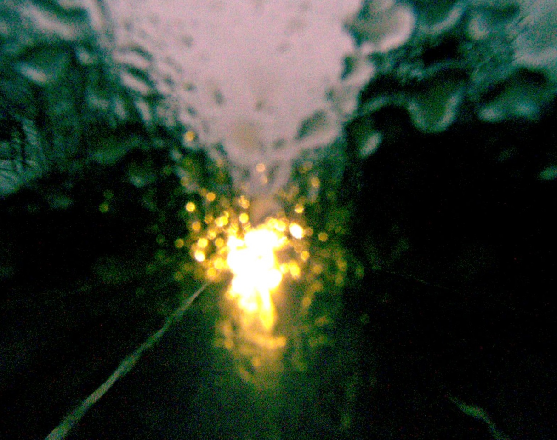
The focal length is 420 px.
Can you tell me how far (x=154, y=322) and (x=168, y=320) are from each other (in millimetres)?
292

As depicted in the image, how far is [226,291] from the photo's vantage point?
1184 cm

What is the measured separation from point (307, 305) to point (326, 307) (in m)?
0.43

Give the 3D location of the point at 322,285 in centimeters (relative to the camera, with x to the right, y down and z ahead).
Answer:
(129, 195, 1239)

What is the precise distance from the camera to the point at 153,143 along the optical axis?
35111mm

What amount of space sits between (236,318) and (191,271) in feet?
35.8

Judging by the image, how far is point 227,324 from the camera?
7701mm

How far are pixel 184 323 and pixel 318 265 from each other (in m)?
12.4

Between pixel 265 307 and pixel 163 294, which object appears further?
pixel 163 294

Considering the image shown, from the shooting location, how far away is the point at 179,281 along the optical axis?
14.7 metres

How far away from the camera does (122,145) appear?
3035cm

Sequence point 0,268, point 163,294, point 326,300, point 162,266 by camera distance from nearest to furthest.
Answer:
point 326,300, point 163,294, point 0,268, point 162,266

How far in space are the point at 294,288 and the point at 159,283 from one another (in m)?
5.13

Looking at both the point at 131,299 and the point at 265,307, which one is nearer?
the point at 265,307

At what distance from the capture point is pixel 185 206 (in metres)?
50.1

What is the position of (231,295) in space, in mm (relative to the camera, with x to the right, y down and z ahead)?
(-1265, 2034, 11154)

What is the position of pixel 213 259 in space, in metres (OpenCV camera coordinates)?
(-4.12, 2.51, 26.43)

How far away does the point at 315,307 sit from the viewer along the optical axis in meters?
8.89

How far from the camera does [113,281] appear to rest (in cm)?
1529

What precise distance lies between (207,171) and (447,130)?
1874 inches

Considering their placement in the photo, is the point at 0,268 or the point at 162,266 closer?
the point at 0,268

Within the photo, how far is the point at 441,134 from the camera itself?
35.1 meters

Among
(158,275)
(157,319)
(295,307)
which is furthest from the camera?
(158,275)
